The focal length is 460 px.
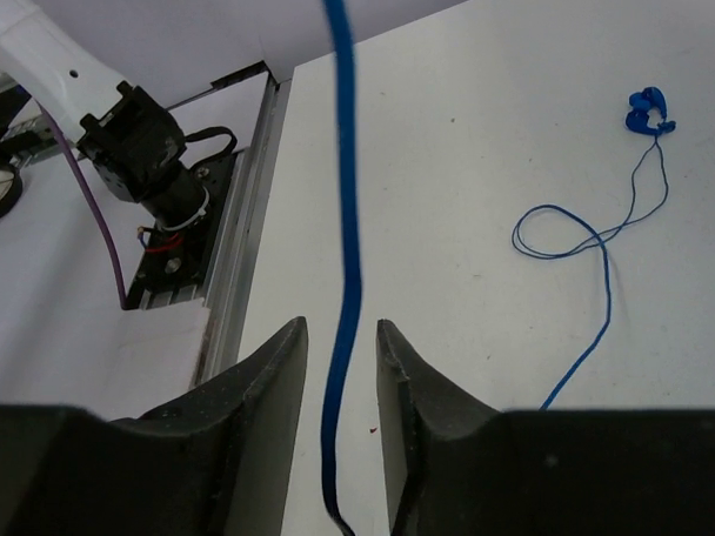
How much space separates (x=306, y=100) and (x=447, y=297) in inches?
15.32

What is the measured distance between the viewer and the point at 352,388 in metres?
0.325

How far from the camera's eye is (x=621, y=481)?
0.031 meters

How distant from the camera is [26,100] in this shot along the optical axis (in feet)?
3.119

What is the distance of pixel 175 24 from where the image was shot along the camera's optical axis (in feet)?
2.213

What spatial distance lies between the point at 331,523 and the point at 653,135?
37.0cm

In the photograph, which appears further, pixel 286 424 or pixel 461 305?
pixel 461 305

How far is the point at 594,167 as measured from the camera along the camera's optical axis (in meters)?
0.364

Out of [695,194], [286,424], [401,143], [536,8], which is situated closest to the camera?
[286,424]

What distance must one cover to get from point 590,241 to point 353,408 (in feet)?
0.672

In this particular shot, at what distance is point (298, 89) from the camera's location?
641mm

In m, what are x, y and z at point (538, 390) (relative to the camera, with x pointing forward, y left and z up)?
(0.275, -0.109, -0.074)

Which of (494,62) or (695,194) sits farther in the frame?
(494,62)

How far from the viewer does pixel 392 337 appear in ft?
0.411

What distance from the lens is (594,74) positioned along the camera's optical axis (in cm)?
43.0

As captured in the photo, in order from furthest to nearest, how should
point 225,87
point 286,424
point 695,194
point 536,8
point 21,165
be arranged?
point 21,165 → point 225,87 → point 536,8 → point 695,194 → point 286,424

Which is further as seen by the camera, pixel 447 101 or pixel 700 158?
pixel 447 101

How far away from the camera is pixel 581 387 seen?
267 mm

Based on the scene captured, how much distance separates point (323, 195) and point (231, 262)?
0.383 feet

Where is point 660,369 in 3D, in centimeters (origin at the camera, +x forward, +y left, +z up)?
(25.7, -17.2, -5.8)

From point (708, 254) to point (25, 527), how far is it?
0.355m

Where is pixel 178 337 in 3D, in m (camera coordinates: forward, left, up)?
(0.426, 0.167, -0.065)

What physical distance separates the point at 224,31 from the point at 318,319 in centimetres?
52.5
